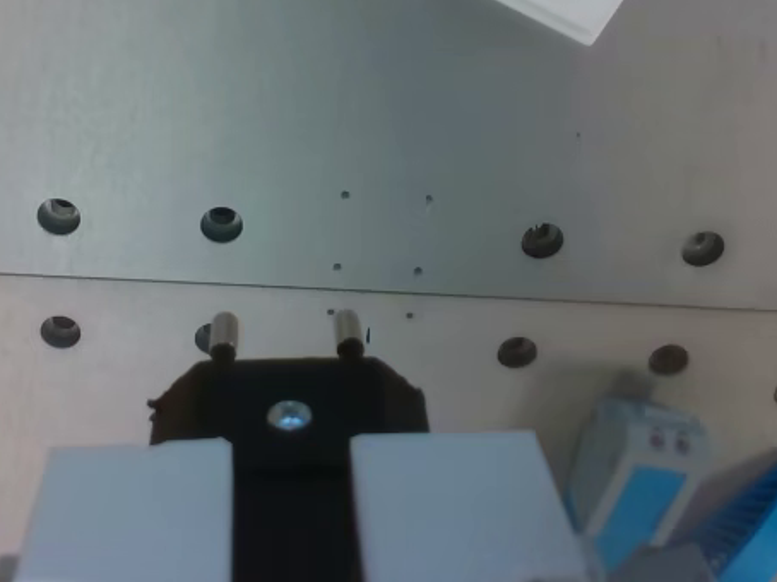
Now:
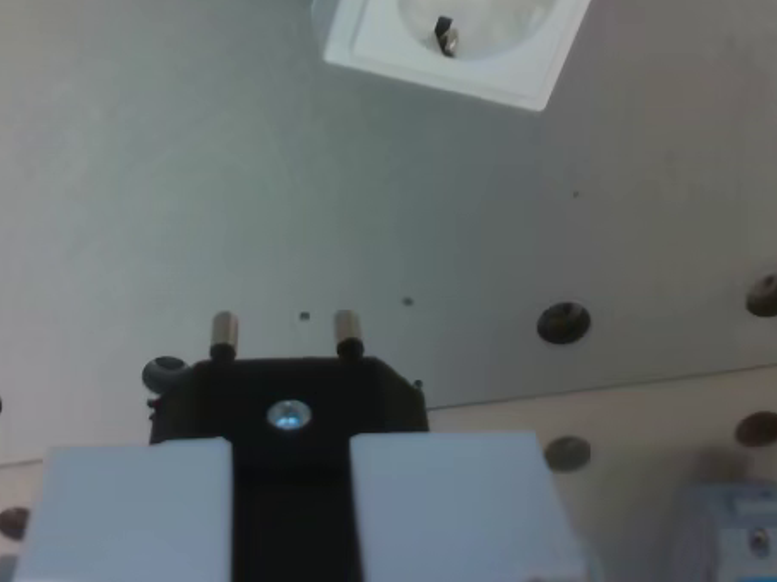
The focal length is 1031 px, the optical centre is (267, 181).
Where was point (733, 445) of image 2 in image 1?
[646, 370]
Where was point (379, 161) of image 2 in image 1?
[437, 77]
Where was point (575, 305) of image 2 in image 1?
[554, 227]
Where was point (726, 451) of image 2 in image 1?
[640, 373]
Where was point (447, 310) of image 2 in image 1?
[457, 212]
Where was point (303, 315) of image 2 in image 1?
[344, 193]
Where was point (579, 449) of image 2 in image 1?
[529, 352]
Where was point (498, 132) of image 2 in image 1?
[533, 72]
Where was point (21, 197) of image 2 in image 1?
[150, 47]
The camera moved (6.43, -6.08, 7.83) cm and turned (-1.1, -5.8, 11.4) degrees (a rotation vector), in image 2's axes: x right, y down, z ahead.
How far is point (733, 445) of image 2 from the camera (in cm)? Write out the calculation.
Match in image 1: (646, 370)
Lens distortion: small
Corrected for the turn = (646, 370) rotated by (1.1, 5.8, -11.4) degrees = (797, 265)
Disparity in y = 265 - 445 = -180 px
Pixels from centre = 265 - 181 = 84 px
Depth = (focal length * move down - pixels from centre * move ahead) / disparity = (1031 * (-6.08) - 84 * 7.83) / (-180) = (-6268.48 - 657.72) / (-180) = -6926.2 / (-180) = 38.5 cm
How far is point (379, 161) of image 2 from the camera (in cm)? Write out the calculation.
Match in image 1: (437, 77)
Lens distortion: small
Corrected for the turn = (437, 77) rotated by (1.1, 5.8, -11.4) degrees = (520, 12)
Disparity in y = 12 - 161 = -149 px
Pixels from centre = 12 - 181 = -169 px
Depth = (focal length * move down - pixels from centre * move ahead) / disparity = (1031 * (-6.08) - (-169) * 7.83) / (-149) = (-6268.48 - (-1323.27)) / (-149) = -4945.21 / (-149) = 33.2 cm
